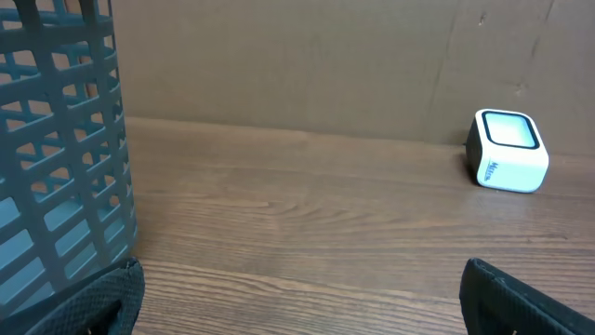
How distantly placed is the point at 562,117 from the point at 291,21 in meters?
0.532

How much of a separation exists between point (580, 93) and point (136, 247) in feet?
2.442

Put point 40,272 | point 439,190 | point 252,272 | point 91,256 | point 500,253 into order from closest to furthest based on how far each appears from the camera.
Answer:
point 40,272
point 91,256
point 252,272
point 500,253
point 439,190

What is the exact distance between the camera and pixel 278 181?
45.8cm

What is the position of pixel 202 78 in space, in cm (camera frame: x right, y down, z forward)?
(-19.7, -18.2, 61.4)

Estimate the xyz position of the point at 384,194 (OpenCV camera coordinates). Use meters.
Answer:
(0.124, 0.039, 0.439)

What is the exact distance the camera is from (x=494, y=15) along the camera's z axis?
49.5 centimetres

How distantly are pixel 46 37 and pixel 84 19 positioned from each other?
0.096ft

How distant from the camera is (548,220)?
1.315 feet

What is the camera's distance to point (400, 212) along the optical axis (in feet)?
1.320

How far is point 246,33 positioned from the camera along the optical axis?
0.561 meters

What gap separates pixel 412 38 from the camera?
0.528 m

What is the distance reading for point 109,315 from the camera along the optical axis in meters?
0.075

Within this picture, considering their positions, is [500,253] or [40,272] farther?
[500,253]

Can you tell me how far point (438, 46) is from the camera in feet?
1.731

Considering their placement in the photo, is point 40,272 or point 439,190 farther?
point 439,190

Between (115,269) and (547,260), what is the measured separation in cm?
42.4

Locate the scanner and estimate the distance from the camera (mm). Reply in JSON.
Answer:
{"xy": [509, 151], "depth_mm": 441}
